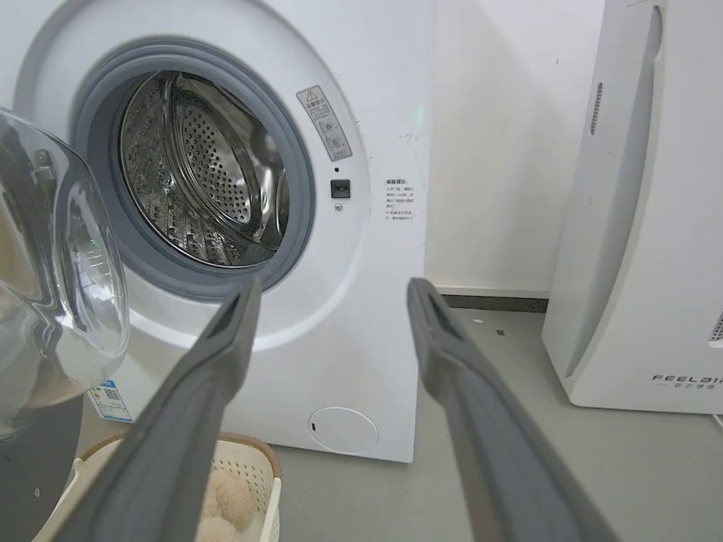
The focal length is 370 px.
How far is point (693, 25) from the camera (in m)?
0.40
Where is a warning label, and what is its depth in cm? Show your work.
Position in the image: (313, 100)
Endpoints: (307, 89), (344, 157)
Size in the image = √((344 − 307)² + (157 − 89)²) = 77 px
True size ≈ 8.0 cm
Distance = focal length × true size ÷ size in the image = 370 × 8.0 ÷ 77 = 38.4 cm
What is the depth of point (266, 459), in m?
0.49
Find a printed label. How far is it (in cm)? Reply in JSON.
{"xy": [105, 396], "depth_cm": 68.2}
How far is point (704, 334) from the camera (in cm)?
55.9
